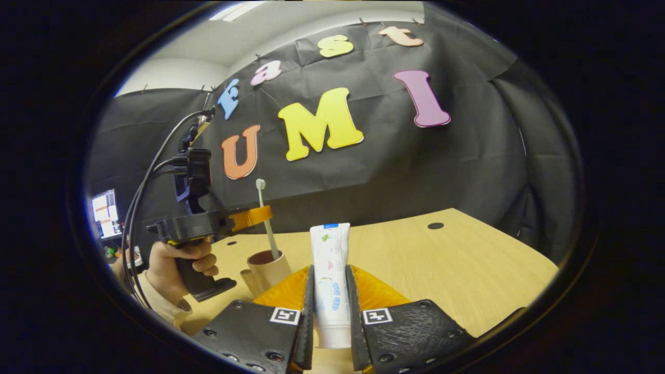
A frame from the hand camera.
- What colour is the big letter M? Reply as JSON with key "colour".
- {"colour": "yellow"}
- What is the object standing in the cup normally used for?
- It is normally used for cleaning teeth.
- Compare point (378, 307) with point (234, 97): which one is closer to the camera? Reply in plain English.
- The nearer one is point (378, 307).
- Camera-wise, the tan cup at (267, 269) or the toothpaste tube at (329, 280), which is closer? Reply in plain English.
- The toothpaste tube is nearer.
- What is the direct line distance between the toothpaste tube at (329, 280) and the tan cup at (267, 269)? Reply in plain English.
- They're about 0.183 meters apart.
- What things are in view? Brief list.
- Toothbrush, cup, white tube, table, grippers, hand, colourful letters, black backdrop
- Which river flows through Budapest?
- The Danube flows through Budapest.
